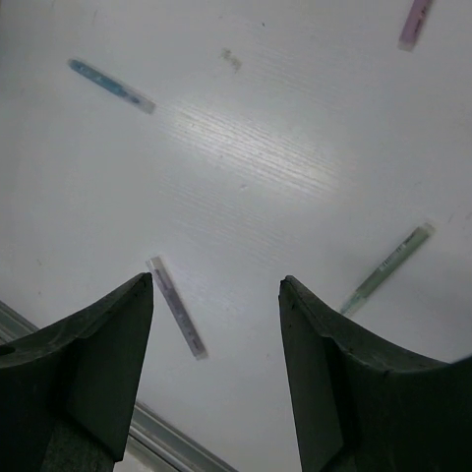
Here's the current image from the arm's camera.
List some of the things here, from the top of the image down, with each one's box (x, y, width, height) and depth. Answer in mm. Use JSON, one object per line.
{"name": "purple marker", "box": [399, 0, 34, 51], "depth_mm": 307}
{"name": "blue marker", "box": [69, 59, 86, 55], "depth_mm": 413}
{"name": "green marker", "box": [339, 223, 96, 94], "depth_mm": 317}

